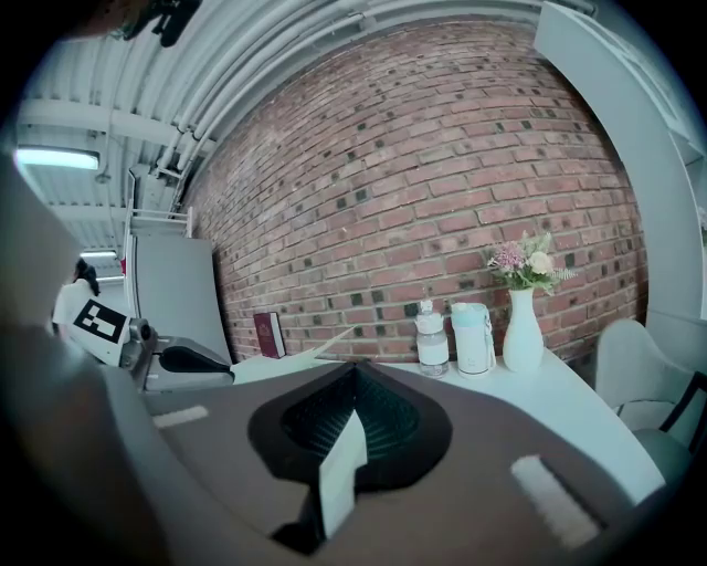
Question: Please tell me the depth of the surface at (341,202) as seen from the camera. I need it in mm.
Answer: 567

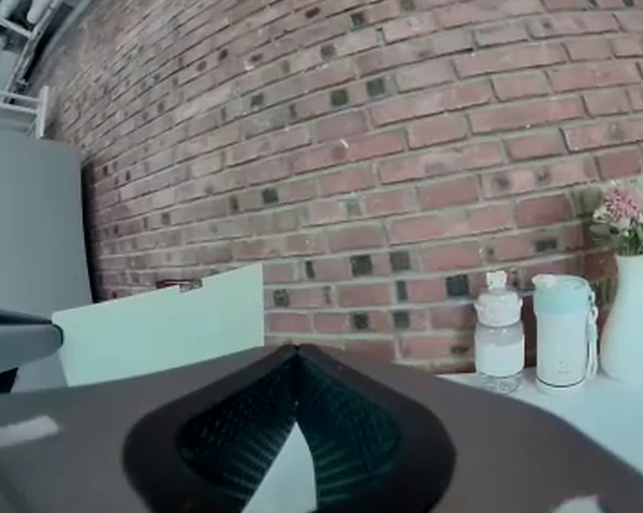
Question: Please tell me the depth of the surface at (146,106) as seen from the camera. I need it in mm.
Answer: 687

